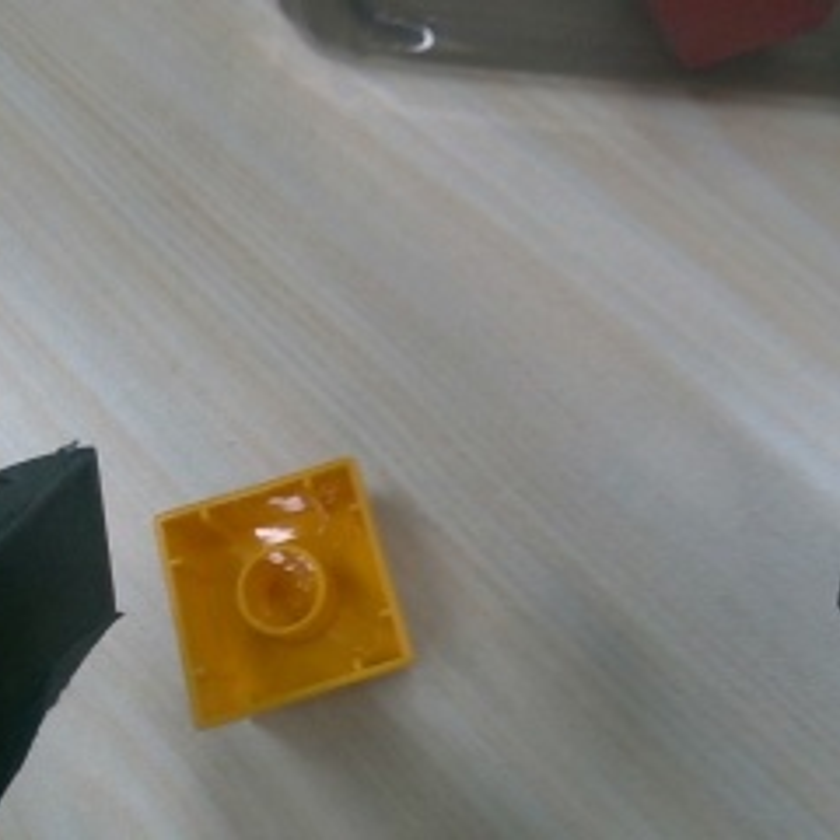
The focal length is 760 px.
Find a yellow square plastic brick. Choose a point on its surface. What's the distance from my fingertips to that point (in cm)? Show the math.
Where the fingertips would meet: at (468, 463), depth: about 11.2 cm
Yellow square plastic brick: at (288, 621), depth: about 11.8 cm
Forward = object depth - fingertip depth = 11.8 - 11.2 = 0.6 cm
Right of the fingertips: about -2.7 cm
Down from the fingertips: about 2.5 cm
Total distance = sqrt(forward^2 + right^2 + down^2) = sqrt(0.6^2 + (-2.7)^2 + 2.5^2) = 3.7 cm
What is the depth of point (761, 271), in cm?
15.1
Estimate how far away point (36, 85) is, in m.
0.17
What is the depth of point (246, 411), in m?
0.14
